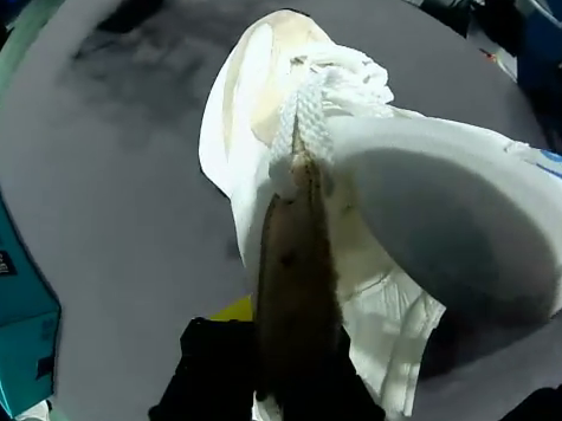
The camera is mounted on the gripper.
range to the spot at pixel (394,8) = 22.3 cm.
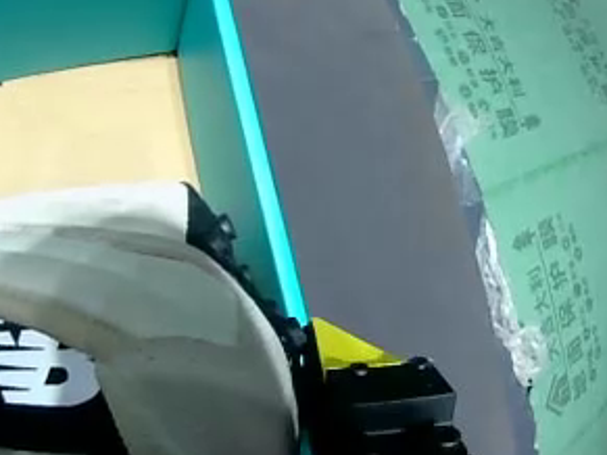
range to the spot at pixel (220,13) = 19.8 cm.
